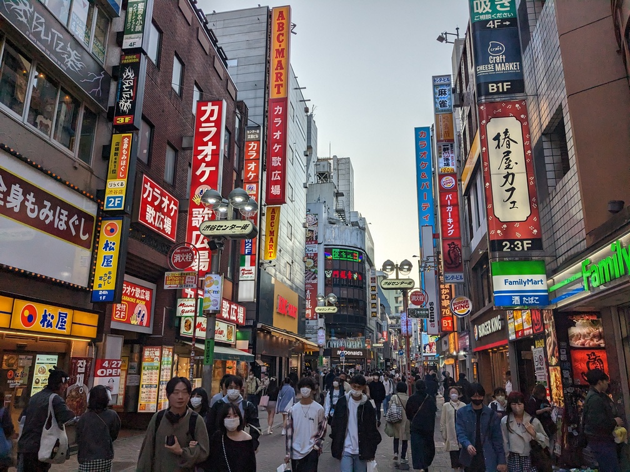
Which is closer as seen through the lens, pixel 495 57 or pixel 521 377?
pixel 495 57

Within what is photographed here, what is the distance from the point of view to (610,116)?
1162 centimetres

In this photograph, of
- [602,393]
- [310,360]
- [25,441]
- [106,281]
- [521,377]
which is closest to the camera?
[25,441]

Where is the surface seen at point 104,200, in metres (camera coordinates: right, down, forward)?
(-5.87, -0.98, 13.39)

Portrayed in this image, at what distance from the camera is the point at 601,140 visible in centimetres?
1156

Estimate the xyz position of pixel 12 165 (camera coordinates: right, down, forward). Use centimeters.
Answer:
(-651, -153, 1036)

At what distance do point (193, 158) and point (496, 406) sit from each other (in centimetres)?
1391

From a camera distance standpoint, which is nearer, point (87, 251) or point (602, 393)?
point (602, 393)

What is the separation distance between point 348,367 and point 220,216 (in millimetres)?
67582

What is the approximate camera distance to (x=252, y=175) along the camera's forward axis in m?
27.0

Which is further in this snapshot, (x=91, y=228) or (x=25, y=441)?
(x=91, y=228)

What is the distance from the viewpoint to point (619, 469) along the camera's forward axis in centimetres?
741

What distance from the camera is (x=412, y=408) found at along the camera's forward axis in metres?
10.7

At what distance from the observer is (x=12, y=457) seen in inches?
246

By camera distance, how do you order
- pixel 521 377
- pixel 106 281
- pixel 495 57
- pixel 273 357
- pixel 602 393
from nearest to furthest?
1. pixel 602 393
2. pixel 106 281
3. pixel 495 57
4. pixel 521 377
5. pixel 273 357

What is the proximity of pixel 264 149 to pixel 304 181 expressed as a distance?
17638 millimetres

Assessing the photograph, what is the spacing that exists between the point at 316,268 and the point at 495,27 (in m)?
37.2

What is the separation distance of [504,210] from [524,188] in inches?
36.7

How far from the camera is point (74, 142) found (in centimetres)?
1311

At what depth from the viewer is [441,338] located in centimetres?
4641

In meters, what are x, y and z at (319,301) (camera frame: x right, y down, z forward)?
(0.30, 4.84, 35.72)

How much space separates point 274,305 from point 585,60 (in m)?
26.1

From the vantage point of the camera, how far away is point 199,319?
19.2m
